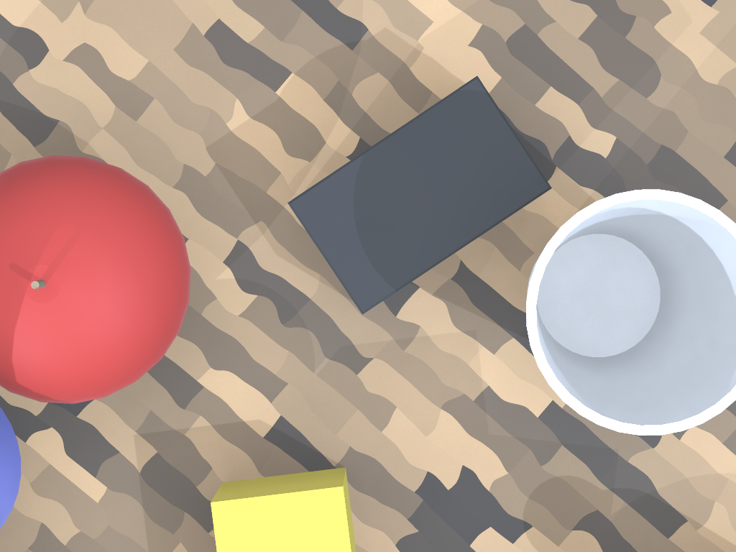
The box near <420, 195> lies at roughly 21.2 inches from the camera.
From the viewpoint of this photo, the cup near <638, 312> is 22.8 inches away.
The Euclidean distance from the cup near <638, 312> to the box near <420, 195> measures 3.9 inches.
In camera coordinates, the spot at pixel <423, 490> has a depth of 23.0 inches.
